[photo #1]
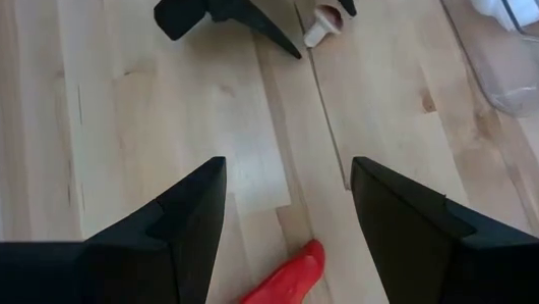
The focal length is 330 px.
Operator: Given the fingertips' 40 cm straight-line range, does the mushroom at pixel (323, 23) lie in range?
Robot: Yes.
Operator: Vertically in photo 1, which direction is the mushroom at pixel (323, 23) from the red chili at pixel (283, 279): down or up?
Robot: Up.
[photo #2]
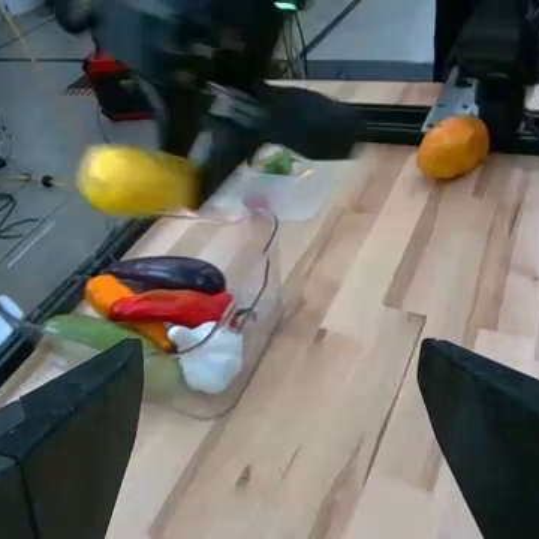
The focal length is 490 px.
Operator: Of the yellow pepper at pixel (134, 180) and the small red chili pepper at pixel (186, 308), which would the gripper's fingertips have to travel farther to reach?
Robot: The small red chili pepper.
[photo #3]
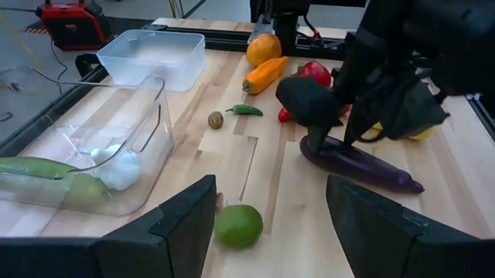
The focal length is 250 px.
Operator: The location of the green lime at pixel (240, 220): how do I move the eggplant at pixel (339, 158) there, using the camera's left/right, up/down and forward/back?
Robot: Left by 12.9 cm / down by 6.0 cm / back by 7.2 cm.
